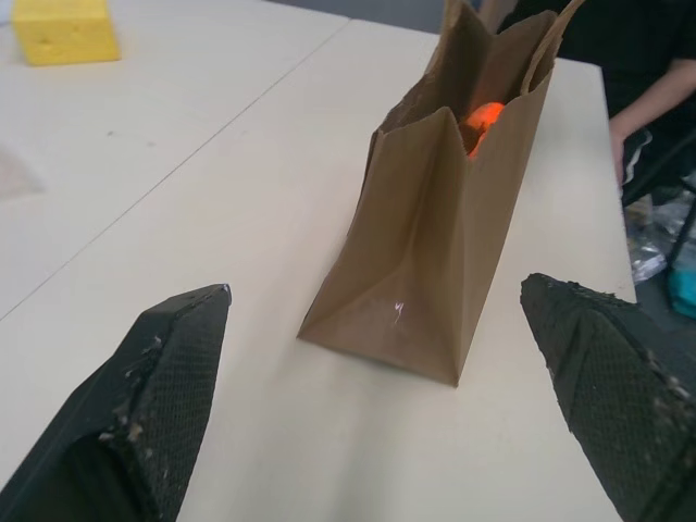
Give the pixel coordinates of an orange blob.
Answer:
(481, 119)

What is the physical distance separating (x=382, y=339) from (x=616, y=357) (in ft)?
0.614

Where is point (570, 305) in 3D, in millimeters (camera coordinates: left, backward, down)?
(-43, -83, 9)

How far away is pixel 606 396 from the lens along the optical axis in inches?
2.85

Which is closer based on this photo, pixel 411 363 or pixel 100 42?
pixel 411 363

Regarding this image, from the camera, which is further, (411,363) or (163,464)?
(411,363)

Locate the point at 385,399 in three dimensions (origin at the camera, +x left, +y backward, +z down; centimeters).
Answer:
(-2.0, -23.4, 7.6)

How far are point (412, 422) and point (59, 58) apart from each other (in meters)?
0.544

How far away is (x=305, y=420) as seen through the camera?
22.2 cm

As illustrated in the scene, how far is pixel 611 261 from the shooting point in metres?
0.345

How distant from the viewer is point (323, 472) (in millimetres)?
205

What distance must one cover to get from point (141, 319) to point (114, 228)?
0.894ft

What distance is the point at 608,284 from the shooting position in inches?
12.80

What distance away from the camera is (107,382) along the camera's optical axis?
0.062 metres

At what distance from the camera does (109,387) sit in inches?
2.41

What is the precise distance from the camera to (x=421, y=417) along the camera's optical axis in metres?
0.230

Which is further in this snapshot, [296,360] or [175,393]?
[296,360]

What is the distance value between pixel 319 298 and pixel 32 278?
19.3 cm
